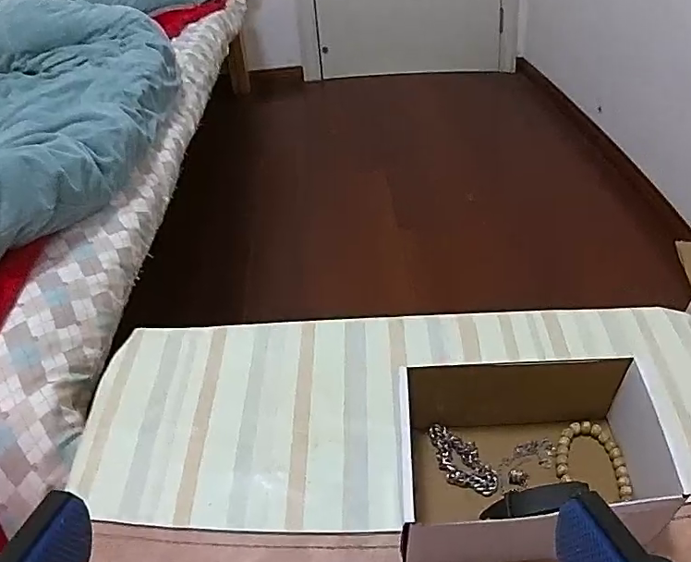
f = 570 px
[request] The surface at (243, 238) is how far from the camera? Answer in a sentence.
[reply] The surface at (243, 238) sits 1434mm from the camera.
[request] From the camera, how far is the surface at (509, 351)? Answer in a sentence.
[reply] The picture puts the surface at (509, 351) at a depth of 486mm.
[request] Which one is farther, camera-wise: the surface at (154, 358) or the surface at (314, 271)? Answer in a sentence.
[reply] Comparing the surface at (154, 358) with the surface at (314, 271), the object at greater depth is the surface at (314, 271).
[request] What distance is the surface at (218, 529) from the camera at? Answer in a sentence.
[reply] Seen from the camera, the surface at (218, 529) lies at a depth of 366mm.
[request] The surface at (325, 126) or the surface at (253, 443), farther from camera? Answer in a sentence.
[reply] Seen from the camera, of the surface at (325, 126) and the surface at (253, 443) the further one is the surface at (325, 126).
